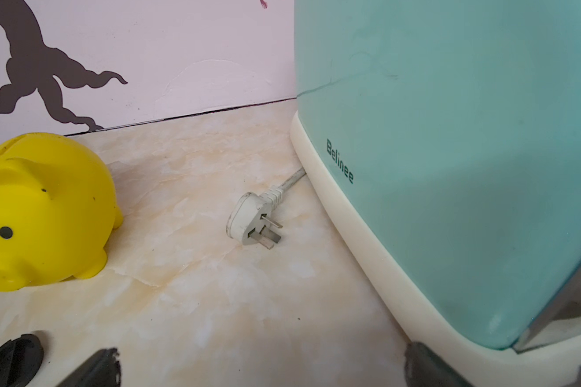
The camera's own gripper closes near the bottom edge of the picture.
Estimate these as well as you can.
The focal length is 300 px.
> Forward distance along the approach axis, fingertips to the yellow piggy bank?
100 millimetres or so.
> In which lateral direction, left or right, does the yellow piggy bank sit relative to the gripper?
Easy: left.
